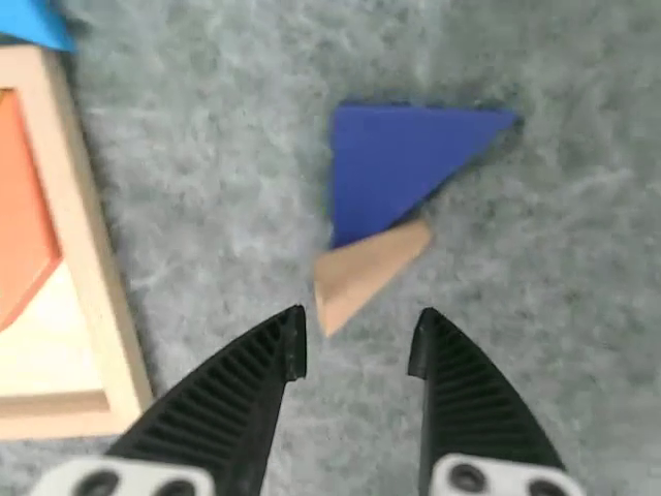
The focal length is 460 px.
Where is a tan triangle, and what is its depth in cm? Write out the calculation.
Position in the image: (368, 271)
Opposite edges: (346, 246), (383, 286)
Size in the image = √((383 - 346)² + (286 - 246)²) = 54 px
True size ≈ 1.6 cm
Depth = focal length · true size / size in the image = 460 · 1.6 / 54 = 13.6 cm
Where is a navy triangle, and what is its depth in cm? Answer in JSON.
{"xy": [399, 160], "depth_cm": 12.8}
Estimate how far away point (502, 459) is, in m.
0.078
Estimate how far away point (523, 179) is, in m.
0.135
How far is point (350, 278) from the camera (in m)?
0.133
